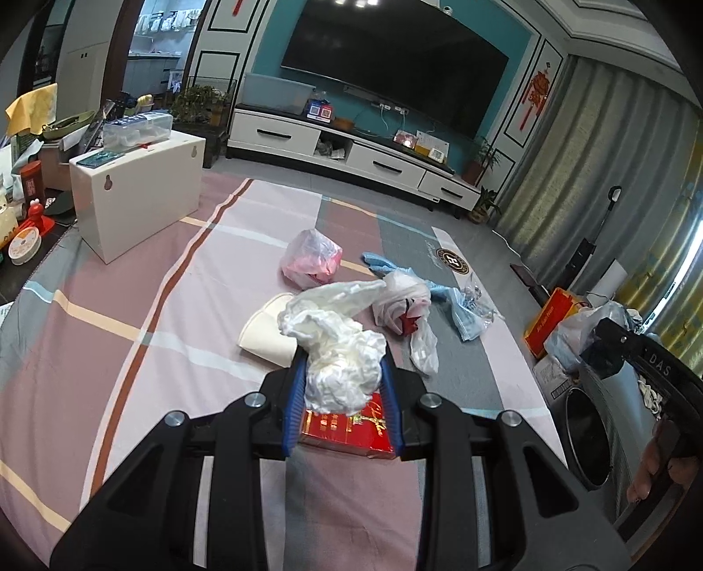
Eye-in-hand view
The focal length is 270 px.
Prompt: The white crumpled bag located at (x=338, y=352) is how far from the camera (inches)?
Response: approximately 3.8 inches

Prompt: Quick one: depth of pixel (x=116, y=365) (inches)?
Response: approximately 6.6 inches

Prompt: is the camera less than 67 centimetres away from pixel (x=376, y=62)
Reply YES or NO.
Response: NO

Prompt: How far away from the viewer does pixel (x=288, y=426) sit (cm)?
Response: approximately 6.9 centimetres

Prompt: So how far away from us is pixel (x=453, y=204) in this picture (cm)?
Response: approximately 215.0 centimetres

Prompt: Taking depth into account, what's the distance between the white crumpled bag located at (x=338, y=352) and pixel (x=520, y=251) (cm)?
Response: approximately 274.2 centimetres

